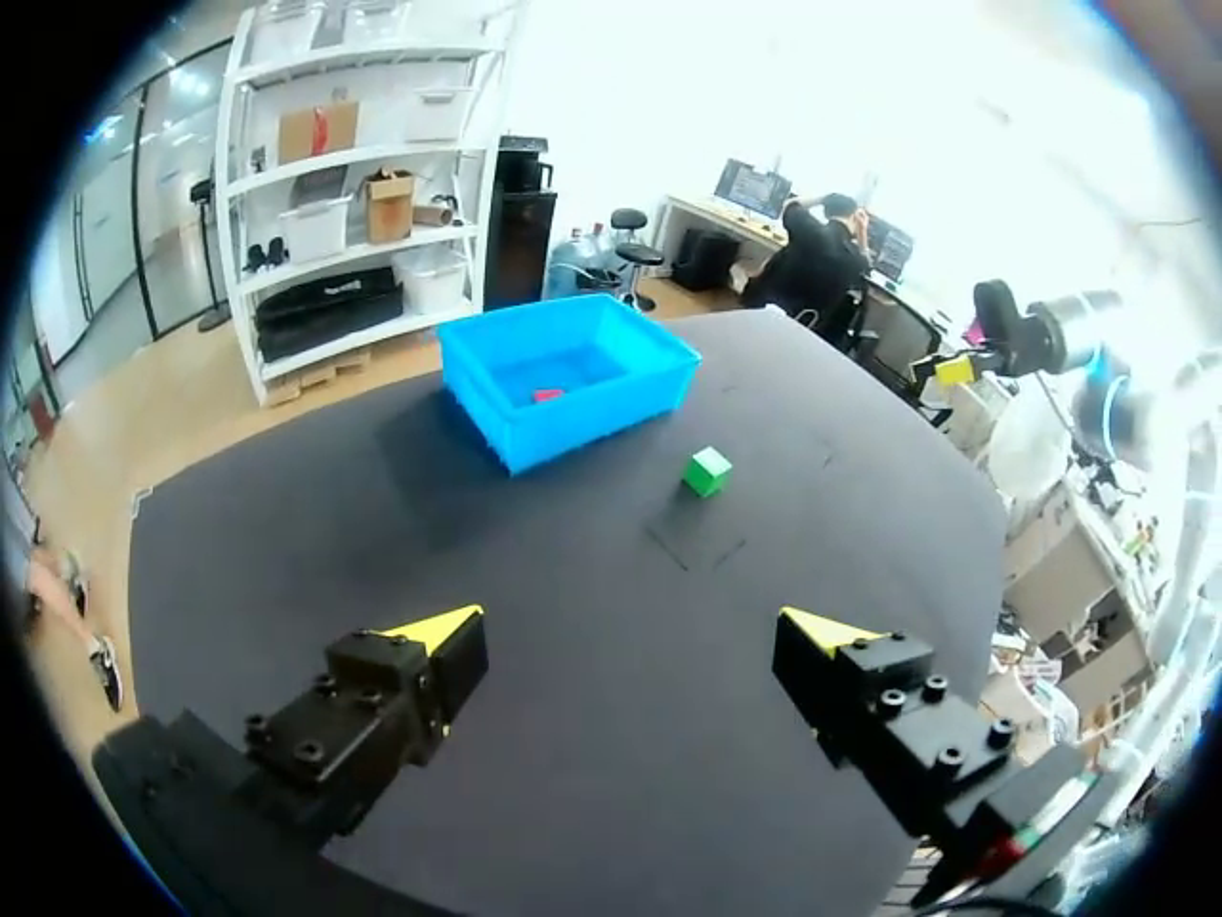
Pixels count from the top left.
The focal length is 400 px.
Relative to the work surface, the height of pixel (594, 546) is 0 mm.
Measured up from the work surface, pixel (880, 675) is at 202 mm.
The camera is 258 mm above the work surface.
